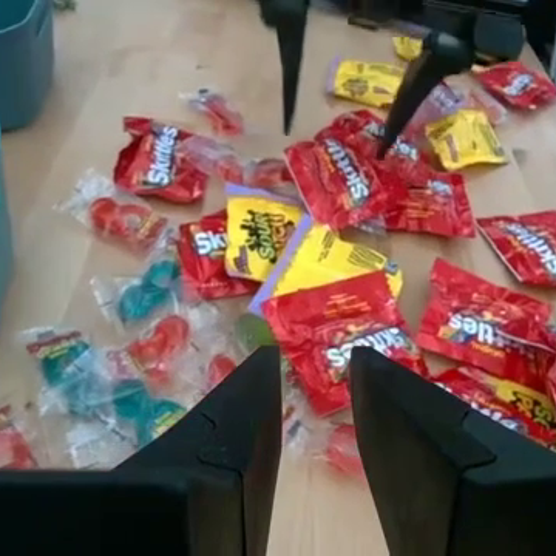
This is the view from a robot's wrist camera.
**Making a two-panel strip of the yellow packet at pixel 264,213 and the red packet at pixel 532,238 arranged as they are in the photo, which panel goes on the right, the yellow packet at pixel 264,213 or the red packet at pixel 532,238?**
The red packet.

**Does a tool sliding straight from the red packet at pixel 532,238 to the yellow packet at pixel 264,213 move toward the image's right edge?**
No.

